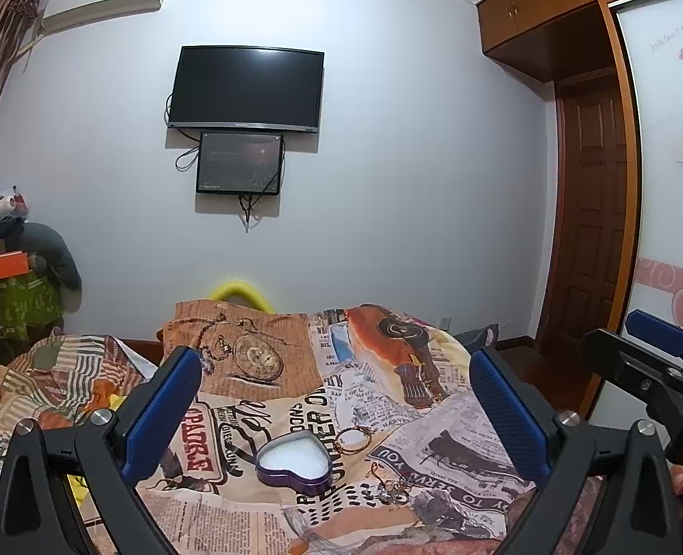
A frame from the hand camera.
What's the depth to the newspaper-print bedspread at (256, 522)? ~27.9 cm
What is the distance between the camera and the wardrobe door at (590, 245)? ~160.8 cm
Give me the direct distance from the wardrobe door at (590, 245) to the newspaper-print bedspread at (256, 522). ~221.5 cm
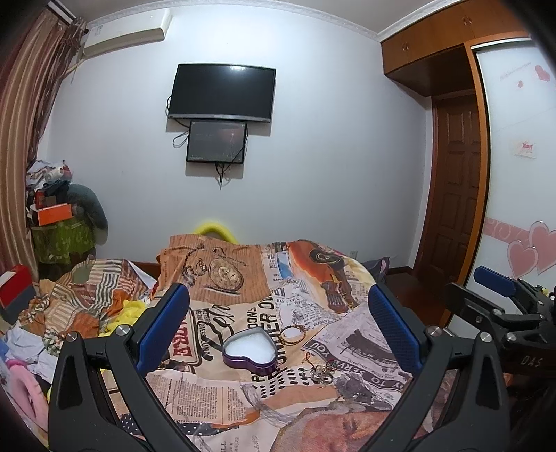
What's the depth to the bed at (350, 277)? ~77.8 cm
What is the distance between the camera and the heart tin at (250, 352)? ~33.8 cm
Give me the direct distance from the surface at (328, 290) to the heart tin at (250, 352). ~43.0 cm
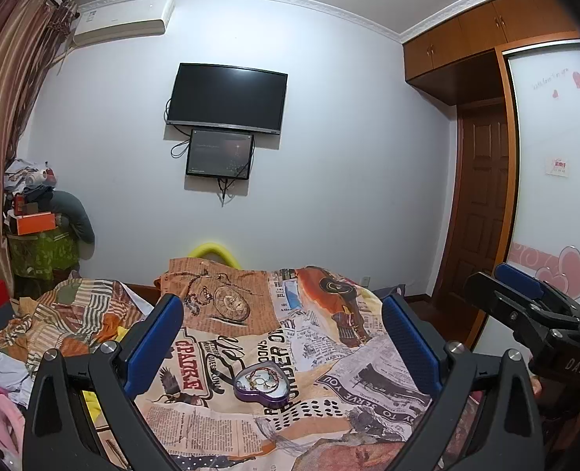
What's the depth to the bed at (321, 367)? ~44.8 cm
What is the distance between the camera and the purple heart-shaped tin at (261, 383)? ~38.7 cm
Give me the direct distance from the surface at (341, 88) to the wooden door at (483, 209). ~155.5 cm
